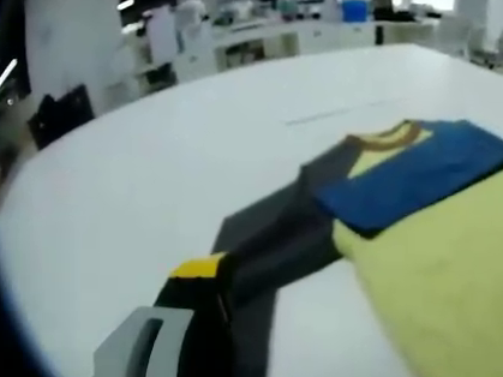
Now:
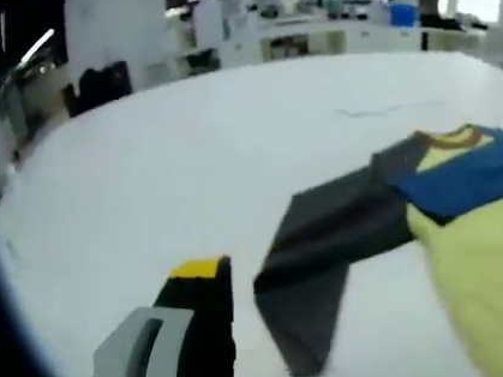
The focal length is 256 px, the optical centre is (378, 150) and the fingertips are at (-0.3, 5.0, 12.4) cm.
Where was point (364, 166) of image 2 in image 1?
[292, 180]
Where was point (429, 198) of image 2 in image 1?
[356, 210]
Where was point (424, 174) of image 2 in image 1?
[354, 182]
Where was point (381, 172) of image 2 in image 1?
[308, 185]
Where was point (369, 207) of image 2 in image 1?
[296, 225]
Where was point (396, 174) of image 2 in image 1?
[323, 186]
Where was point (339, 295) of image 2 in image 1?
[269, 325]
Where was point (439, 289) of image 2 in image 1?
[375, 309]
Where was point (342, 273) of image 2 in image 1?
[270, 300]
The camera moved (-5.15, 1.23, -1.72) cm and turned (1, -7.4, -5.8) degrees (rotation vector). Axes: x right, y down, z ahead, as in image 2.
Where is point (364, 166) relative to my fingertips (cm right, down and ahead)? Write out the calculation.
Same point in image 1: (292, 180)
Lens distortion: too large to triangulate
Depth ≈ 35.8 cm
Right of the camera = (x - centre x) * depth / focal length = (364 - 378) * 35.8 / 256 = -2.0 cm
Down from the camera = (y - centre y) * depth / focal length = (166 - 150) * 35.8 / 256 = 2.2 cm
From the fingertips = (right, down, depth) - fingertips = (-2.0, 2.2, 35.8) - (-0.3, 5.0, 12.4) = (-1.7, -2.8, 23.4) cm
Between the fingers? no
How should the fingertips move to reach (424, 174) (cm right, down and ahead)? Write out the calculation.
Same point in image 1: (354, 182)
Lens distortion: small
Corrected for the turn = (354, 182) rotated by (-1, 7.4, 5.8) degrees = (384, 185)
Disparity in x = 384 - 424 = -40 px
Pixels from centre = 384 - 378 = 6 px
Depth = (focal length * move right - pixels from centre * move ahead) / disparity = (256 * (-5.15) - 6 * (-1.72)) / (-40) = (-1318.4 - (-10.32)) / (-40) = -1308.08 / (-40) = 32.7 cm
Right of the camera = (x - centre x) * depth / focal length = (424 - 378) * 32.7 / 256 = 5.9 cm
Down from the camera = (y - centre y) * depth / focal length = (174 - 150) * 32.7 / 256 = 3.1 cm
From the fingertips = (right, down, depth) - fingertips = (5.9, 3.1, 32.7) - (-0.3, 5.0, 12.4) = (6.2, -1.9, 20.3) cm
Between the fingers? no
